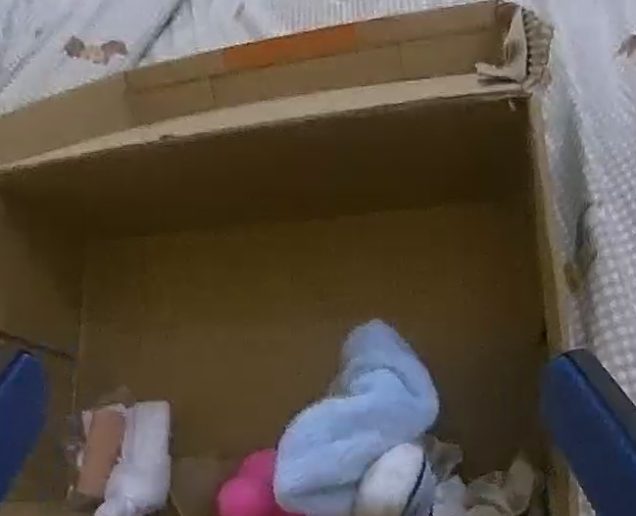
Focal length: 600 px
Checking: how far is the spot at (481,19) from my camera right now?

37.1 cm

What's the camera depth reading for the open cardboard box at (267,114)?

25.1 cm

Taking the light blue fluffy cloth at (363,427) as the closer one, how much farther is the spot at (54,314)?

12.1 cm

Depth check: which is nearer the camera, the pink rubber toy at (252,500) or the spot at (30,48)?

the pink rubber toy at (252,500)

